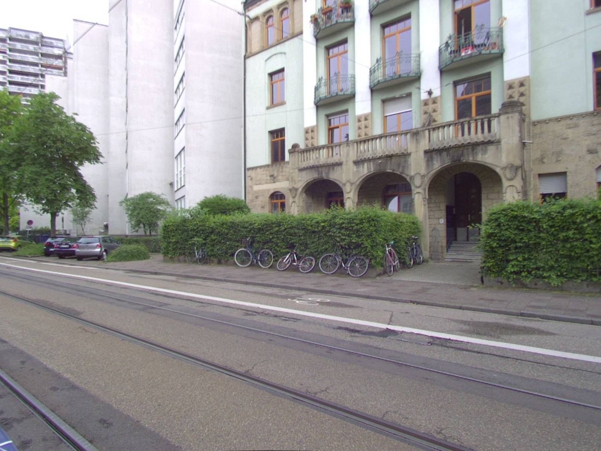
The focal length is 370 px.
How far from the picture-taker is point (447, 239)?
52.6ft

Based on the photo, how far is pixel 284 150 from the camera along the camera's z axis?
21.6 m

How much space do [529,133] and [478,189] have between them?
3.16 m

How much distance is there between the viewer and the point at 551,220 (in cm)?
912

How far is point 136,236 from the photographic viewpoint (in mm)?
32347

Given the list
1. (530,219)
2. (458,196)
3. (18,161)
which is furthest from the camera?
(18,161)

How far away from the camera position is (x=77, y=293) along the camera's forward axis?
29.4 ft

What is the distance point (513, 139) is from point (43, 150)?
2879 centimetres

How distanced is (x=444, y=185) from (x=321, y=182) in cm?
600

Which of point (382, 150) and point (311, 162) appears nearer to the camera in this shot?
point (382, 150)

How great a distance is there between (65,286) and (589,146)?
685 inches

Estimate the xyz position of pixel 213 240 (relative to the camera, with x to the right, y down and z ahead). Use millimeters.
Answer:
(-3874, 646, 16312)

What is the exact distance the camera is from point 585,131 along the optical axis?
13630 millimetres

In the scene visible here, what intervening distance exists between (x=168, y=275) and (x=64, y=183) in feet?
60.0

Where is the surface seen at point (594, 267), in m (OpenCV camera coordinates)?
(6.33, 0.88, 8.63)

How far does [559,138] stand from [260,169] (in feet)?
47.6

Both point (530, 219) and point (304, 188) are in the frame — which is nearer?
point (530, 219)

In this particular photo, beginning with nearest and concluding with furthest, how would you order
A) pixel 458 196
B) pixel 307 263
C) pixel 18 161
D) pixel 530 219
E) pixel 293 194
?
pixel 530 219
pixel 307 263
pixel 458 196
pixel 293 194
pixel 18 161

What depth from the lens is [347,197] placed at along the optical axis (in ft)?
55.2

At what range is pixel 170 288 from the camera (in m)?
10.1

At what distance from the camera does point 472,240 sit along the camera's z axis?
16.9 meters

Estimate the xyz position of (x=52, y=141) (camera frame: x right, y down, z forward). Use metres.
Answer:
(-17.76, -5.82, 25.51)

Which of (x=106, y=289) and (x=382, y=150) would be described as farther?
(x=382, y=150)
